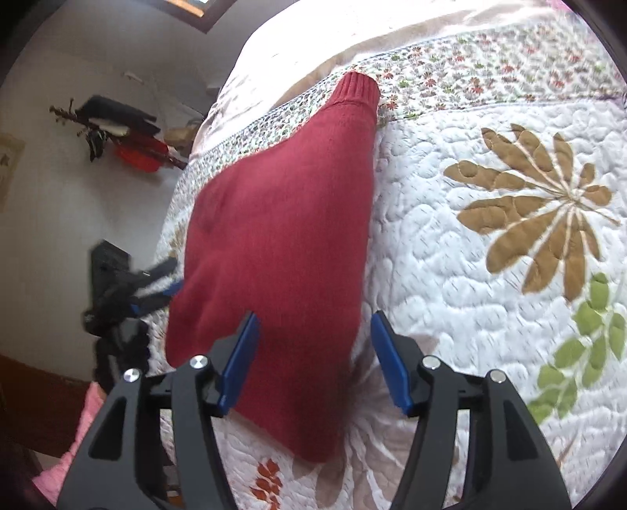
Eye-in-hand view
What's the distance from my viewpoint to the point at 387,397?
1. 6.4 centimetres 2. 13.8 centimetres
2
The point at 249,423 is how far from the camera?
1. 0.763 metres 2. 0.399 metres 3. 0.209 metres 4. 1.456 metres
3
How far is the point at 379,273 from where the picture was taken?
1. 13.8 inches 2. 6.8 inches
2
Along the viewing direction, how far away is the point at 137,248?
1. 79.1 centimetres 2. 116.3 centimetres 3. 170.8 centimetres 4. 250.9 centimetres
3
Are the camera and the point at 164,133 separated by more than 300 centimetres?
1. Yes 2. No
2
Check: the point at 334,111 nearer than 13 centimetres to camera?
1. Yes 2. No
2
